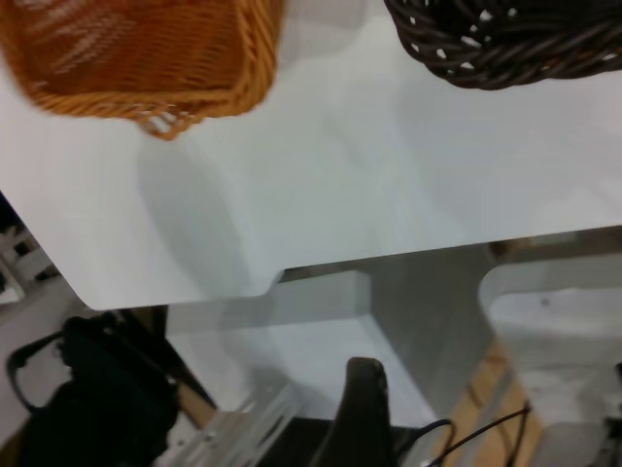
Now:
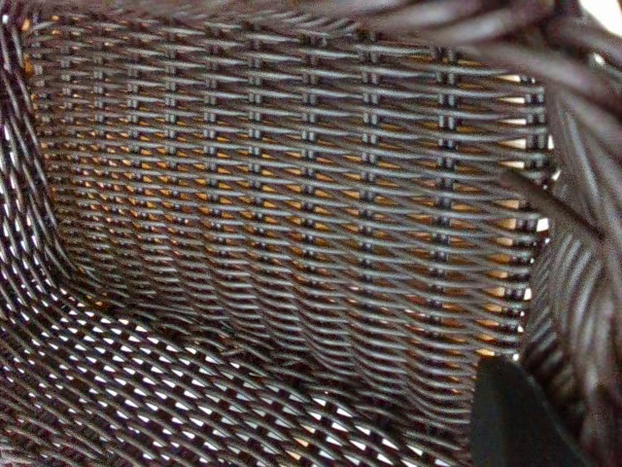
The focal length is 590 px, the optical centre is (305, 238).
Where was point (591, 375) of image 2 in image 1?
moved
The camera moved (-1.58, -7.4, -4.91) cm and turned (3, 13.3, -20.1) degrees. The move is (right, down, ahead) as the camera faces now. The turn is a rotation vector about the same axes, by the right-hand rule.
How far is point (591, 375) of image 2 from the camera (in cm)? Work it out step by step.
Match in image 1: it moved, so can't triangulate
Depth by eye ≈ 10.8 cm
